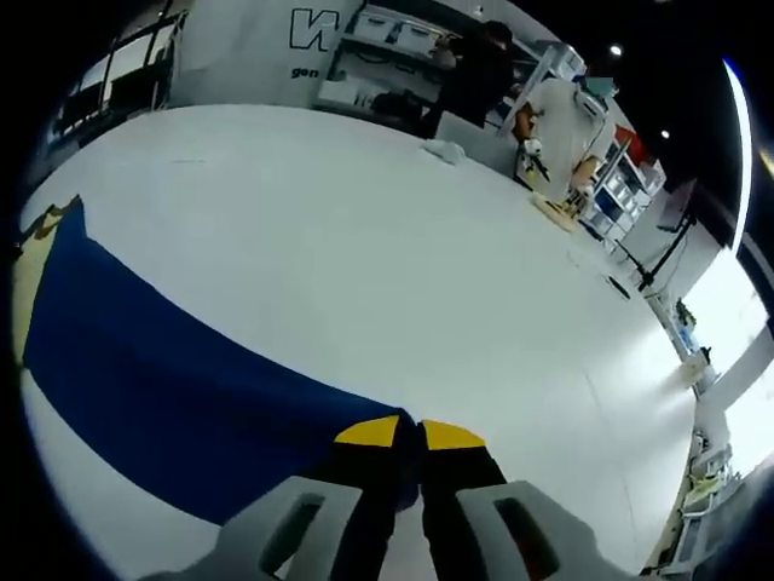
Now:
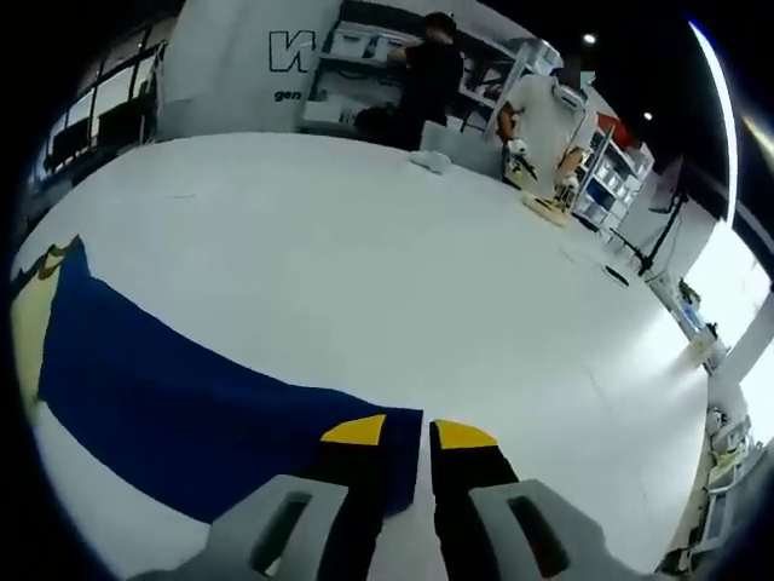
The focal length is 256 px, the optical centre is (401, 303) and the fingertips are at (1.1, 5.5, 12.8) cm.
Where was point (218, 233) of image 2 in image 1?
[224, 201]
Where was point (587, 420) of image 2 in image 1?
[580, 430]
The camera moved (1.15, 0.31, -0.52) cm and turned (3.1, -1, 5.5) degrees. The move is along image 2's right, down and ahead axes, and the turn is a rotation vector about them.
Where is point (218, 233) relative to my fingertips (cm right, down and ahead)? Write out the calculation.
Same point in image 1: (224, 201)
Lens distortion: too large to triangulate
Depth by eye ≈ 20.9 cm
Right of the camera ≈ -19.1 cm
Down from the camera ≈ -7.3 cm
Offset = (right, down, depth) - fingertips = (-19.1, -7.3, 20.9) - (1.1, 5.5, 12.8) = (-20.2, -12.8, 8.1) cm
Would closing now pinch that exact spot? no
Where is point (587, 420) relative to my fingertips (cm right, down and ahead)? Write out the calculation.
Same point in image 1: (580, 430)
Lens distortion: too large to triangulate
Depth by eye ≈ 16.6 cm
Right of the camera ≈ 16.5 cm
Down from the camera ≈ 10.5 cm
Offset = (right, down, depth) - fingertips = (16.5, 10.5, 16.6) - (1.1, 5.5, 12.8) = (15.4, 5.0, 3.8) cm
Would closing now pinch that exact spot? no
